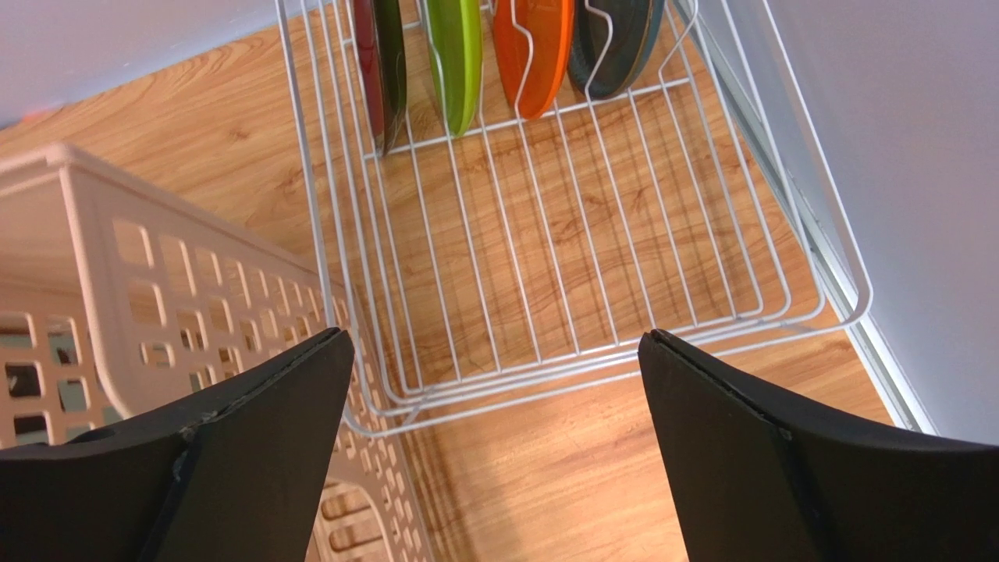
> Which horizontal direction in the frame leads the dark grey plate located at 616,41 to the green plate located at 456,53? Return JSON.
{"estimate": "left"}
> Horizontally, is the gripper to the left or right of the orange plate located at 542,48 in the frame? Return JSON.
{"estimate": "left"}
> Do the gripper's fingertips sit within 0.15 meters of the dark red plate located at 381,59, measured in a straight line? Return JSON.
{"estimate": false}
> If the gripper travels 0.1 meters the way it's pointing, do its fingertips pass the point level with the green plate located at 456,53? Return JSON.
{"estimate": false}
